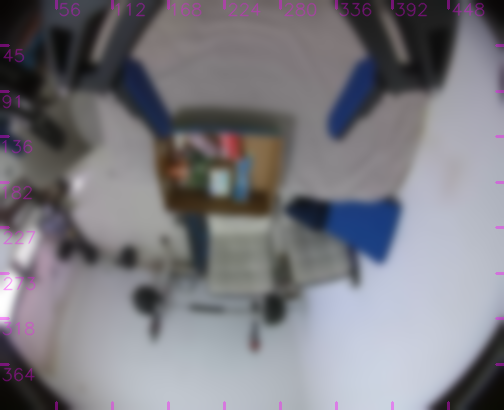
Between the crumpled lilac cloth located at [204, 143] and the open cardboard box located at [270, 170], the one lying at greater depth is the open cardboard box.
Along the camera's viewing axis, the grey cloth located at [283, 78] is 17.5 in out.
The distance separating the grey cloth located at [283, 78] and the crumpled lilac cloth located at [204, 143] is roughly 11.1 in.
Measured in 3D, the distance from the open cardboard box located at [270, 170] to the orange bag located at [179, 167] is 11.0 in.
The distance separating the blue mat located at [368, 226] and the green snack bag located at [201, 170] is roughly 30.4 in.
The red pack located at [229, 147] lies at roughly 21.2 in from the camera.
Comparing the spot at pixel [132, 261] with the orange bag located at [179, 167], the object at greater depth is the spot at pixel [132, 261].
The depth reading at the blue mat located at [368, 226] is 31.0 in.
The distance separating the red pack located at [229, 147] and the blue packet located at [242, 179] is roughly 4.6 in.
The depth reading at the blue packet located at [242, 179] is 24.0 in.
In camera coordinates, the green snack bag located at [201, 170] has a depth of 21.9 in.
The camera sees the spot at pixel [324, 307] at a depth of 48.8 in.
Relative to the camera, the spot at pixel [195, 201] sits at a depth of 24.0 in.
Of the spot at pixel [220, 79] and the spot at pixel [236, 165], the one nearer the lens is the spot at pixel [220, 79].
